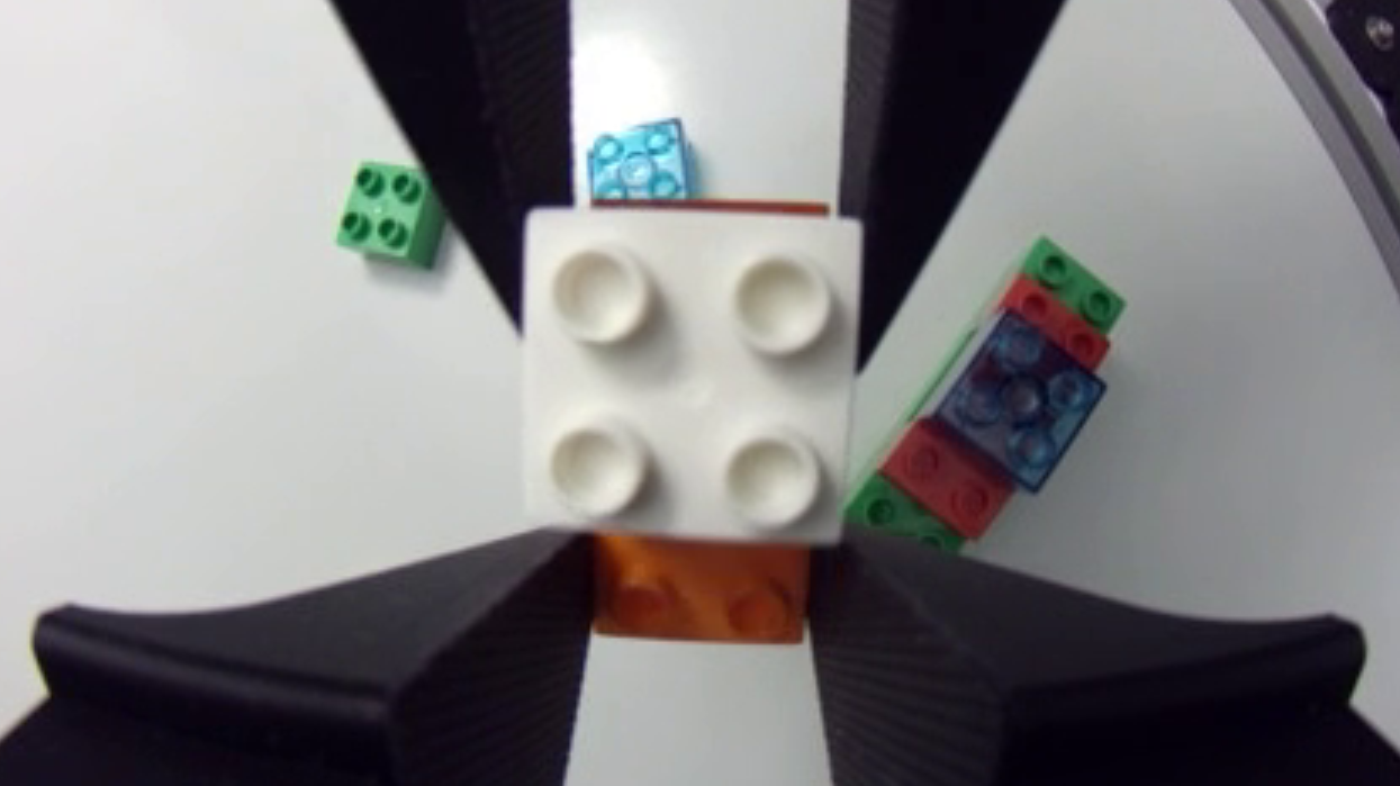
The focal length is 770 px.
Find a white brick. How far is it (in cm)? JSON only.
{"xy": [686, 379], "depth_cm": 7.1}
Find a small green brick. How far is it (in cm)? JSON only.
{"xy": [382, 210], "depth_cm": 24.5}
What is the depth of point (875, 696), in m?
0.07
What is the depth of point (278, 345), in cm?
26.3
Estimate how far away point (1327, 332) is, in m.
0.21
